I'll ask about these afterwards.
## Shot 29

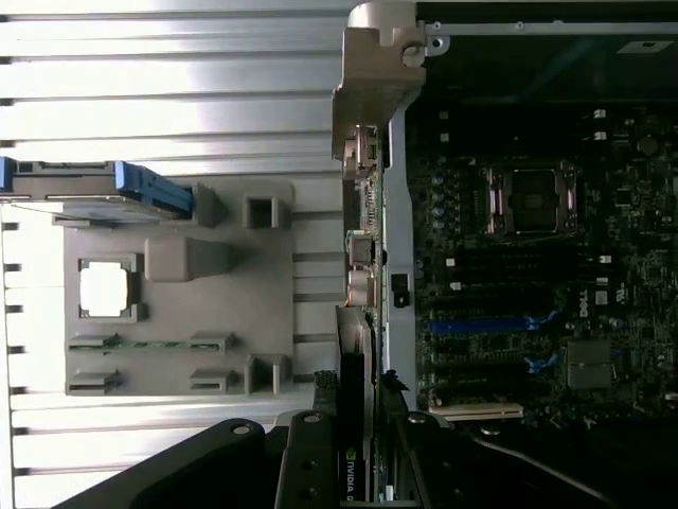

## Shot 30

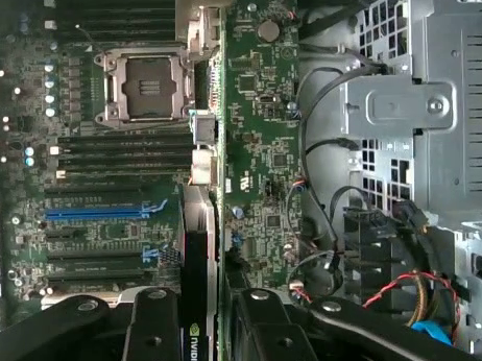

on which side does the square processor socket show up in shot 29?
right
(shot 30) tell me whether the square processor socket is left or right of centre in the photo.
left
